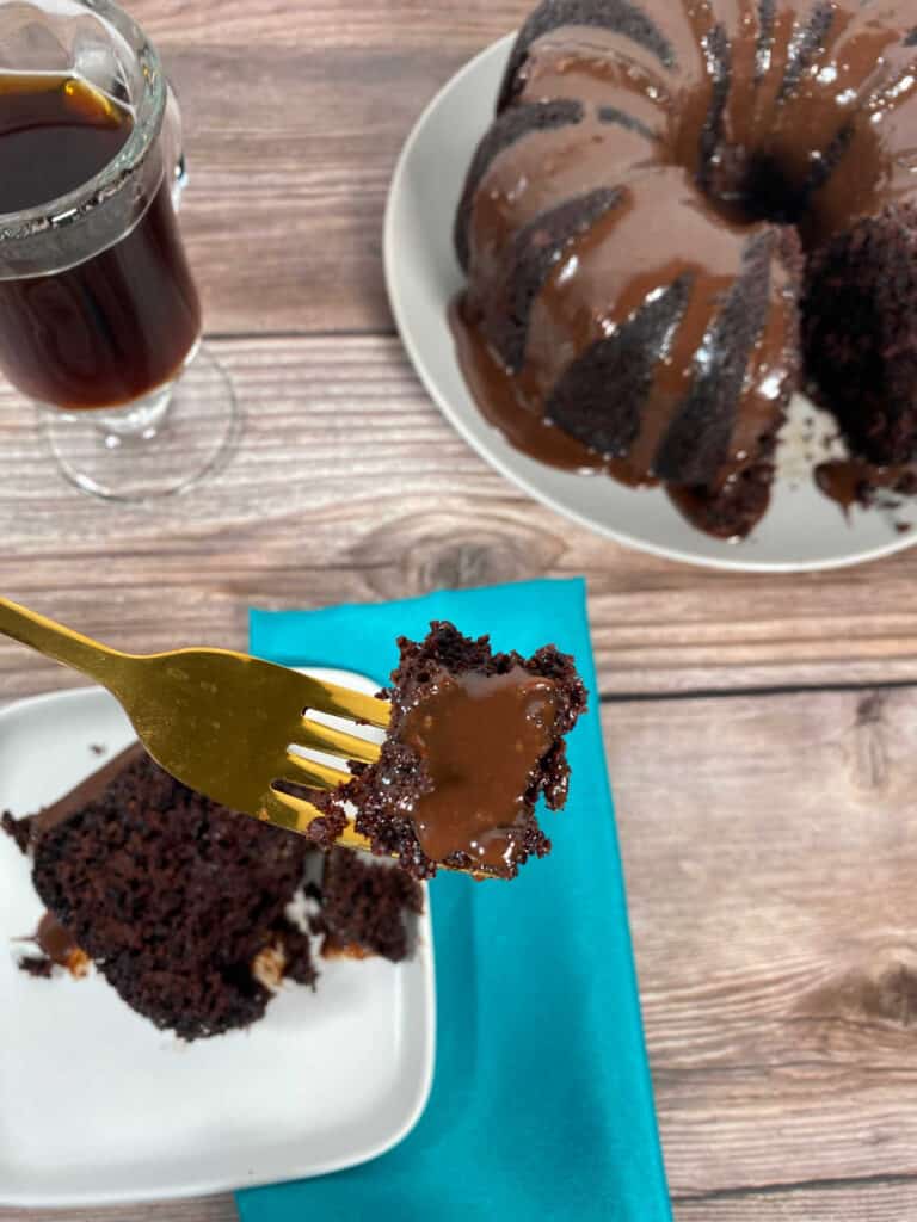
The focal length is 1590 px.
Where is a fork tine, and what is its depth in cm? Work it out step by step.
Pixel: (305, 815)
Endpoints: (268, 801), (370, 847)
Size in pixels = sqrt((370 - 268)**2 + (847 - 801)**2) = 112 px
Actual size ~ 1.9 cm
Depth = focal length * actual size / size in pixels = 1590 * 1.9 / 112 = 27.0 cm
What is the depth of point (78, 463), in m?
0.378
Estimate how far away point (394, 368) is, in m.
0.389
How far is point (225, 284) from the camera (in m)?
0.392
